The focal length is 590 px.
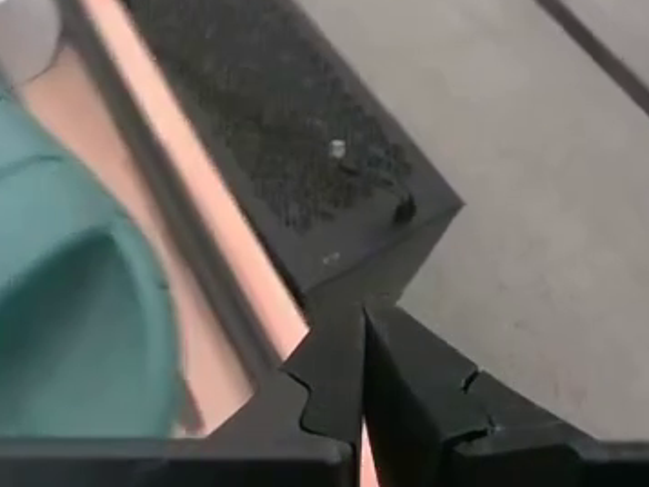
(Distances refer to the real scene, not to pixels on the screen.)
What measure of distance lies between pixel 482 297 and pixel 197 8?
2.828 ft

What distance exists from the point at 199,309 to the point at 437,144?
1.212m

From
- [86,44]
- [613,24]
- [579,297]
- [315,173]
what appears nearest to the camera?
[86,44]

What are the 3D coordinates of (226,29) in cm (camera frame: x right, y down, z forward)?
(-13.9, -30.2, 81.9)

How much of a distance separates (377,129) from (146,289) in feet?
2.130

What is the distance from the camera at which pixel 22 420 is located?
15.0cm

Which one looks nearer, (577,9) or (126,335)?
(126,335)

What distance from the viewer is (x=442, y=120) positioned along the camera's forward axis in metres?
1.523

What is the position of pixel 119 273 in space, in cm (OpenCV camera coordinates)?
(-5.3, 0.8, 15.1)

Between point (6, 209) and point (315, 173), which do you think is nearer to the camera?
point (6, 209)

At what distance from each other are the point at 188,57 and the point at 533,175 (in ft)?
3.271

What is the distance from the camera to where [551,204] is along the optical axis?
1.459m

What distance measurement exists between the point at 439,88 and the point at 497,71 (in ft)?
0.612

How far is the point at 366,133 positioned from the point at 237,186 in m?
0.185

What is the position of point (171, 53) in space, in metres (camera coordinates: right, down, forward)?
(-0.208, -0.259, 0.787)

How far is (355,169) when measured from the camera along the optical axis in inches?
29.13

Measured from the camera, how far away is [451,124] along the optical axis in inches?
59.86

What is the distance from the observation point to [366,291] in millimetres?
814

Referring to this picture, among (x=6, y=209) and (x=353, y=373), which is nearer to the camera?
(x=353, y=373)

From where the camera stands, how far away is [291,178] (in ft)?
2.368

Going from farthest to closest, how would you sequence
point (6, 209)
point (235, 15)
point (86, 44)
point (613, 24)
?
point (613, 24), point (235, 15), point (86, 44), point (6, 209)

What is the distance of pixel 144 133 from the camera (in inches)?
15.83

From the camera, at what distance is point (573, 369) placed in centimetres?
129.4
